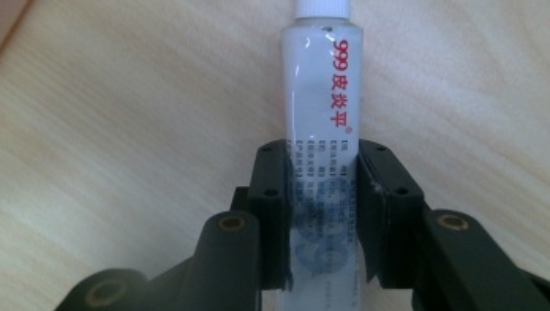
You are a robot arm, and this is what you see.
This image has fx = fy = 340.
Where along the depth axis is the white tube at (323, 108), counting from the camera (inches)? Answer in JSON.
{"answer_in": 3.0}
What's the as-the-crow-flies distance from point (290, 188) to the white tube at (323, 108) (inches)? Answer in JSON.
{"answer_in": 0.8}
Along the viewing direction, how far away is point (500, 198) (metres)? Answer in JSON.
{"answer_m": 0.108}
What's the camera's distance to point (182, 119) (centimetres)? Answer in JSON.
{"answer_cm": 11.1}
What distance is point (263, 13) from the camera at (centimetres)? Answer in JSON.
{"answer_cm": 10.1}
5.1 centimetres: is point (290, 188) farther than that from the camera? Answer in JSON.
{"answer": true}
